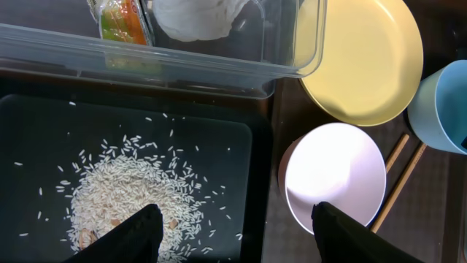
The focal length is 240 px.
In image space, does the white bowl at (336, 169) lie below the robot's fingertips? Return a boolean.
False.
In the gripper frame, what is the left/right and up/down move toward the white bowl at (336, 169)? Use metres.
Right by 0.124 m, down by 0.096 m.
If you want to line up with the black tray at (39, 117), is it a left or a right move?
Left.
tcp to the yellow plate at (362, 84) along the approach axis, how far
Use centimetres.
Roughly 23.2 cm.
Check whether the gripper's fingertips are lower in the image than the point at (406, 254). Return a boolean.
False.
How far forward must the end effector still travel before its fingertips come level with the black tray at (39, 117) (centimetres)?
Roughly 13.4 cm.
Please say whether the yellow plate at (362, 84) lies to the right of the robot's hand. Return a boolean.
True
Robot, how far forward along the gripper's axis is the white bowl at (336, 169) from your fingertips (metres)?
Roughly 0.169 m.
